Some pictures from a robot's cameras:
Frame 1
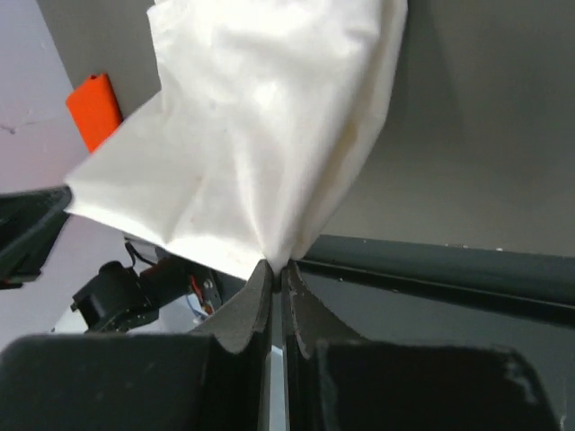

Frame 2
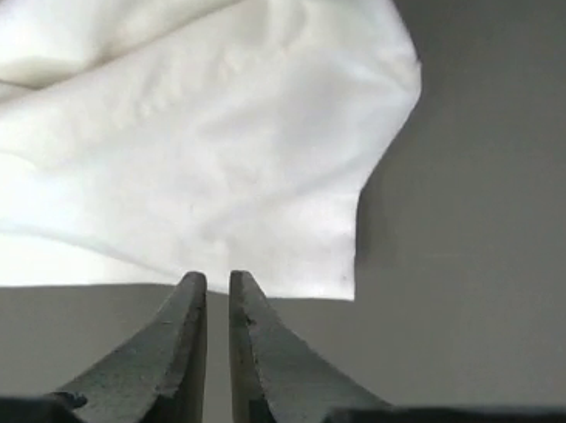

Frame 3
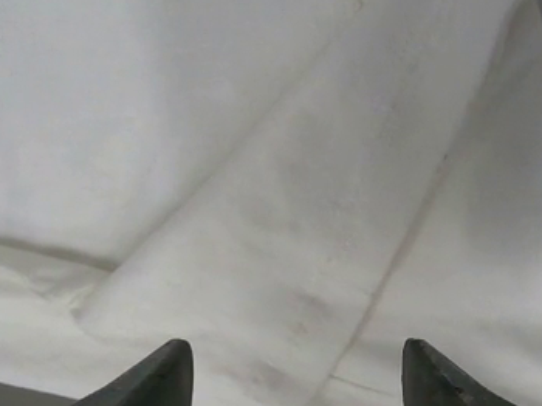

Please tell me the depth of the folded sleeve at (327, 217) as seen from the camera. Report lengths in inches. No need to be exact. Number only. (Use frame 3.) 7
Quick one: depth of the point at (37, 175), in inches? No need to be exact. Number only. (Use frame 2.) 9
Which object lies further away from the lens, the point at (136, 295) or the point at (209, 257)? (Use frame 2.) point at (136, 295)
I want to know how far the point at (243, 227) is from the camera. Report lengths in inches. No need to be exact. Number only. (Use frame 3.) 8
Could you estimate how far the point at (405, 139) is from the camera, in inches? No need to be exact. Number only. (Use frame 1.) 8
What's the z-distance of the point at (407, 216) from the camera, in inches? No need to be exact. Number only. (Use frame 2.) 9
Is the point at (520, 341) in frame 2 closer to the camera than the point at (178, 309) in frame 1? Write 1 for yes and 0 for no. 1
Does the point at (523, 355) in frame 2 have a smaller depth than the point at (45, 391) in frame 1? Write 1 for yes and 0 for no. 0
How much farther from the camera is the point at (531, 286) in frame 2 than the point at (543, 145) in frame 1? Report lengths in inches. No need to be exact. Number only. 3
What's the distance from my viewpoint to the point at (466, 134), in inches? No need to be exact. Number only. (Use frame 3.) 6
